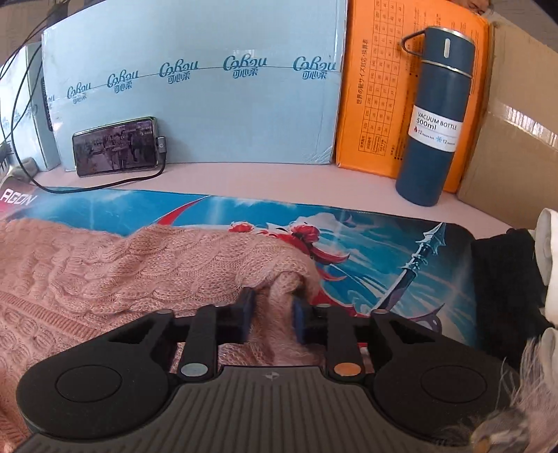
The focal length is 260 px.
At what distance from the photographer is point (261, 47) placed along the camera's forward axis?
0.260 m

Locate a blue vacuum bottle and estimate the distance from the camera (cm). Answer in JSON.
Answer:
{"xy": [432, 118], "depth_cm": 22.6}

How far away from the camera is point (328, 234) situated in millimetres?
234

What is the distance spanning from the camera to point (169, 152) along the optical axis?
1.128ft

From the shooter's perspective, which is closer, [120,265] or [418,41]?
[120,265]

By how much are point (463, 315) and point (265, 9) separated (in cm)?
37.6

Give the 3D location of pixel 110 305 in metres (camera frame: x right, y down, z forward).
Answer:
(-0.104, 0.048, 0.142)

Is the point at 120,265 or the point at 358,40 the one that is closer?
the point at 120,265

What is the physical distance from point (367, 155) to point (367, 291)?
22.7 cm

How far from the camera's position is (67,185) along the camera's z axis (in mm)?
318

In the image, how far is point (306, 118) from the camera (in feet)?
1.045

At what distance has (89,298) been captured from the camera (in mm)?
143

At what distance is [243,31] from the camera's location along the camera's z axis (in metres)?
0.246

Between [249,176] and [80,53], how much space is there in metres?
0.331

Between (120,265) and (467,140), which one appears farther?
(467,140)

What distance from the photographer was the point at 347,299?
17.4 cm

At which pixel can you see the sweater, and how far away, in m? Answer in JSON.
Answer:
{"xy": [140, 265], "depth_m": 0.170}

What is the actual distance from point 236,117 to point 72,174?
1.008 feet

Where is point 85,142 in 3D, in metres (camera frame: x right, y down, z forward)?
(-0.287, -0.140, 0.313)
